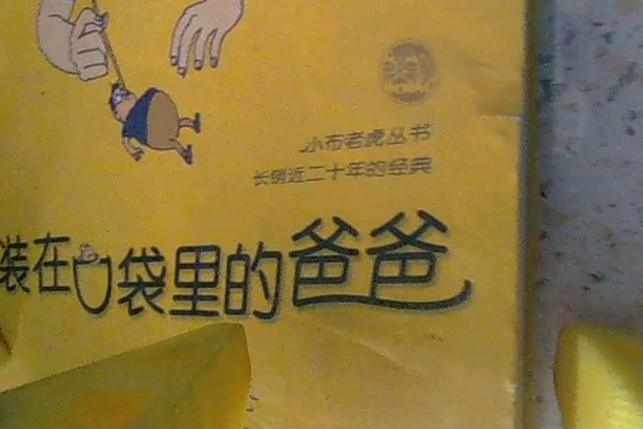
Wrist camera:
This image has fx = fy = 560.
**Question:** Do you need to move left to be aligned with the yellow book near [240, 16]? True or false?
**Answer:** true

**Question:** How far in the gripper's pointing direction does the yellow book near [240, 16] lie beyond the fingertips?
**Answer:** approx. 1.6 inches

